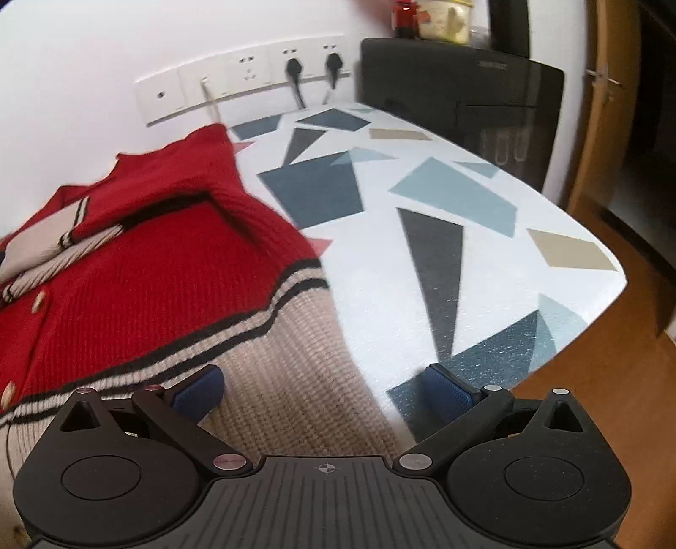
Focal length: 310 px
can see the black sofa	no
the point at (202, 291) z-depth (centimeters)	20.3
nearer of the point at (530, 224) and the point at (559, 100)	point at (530, 224)
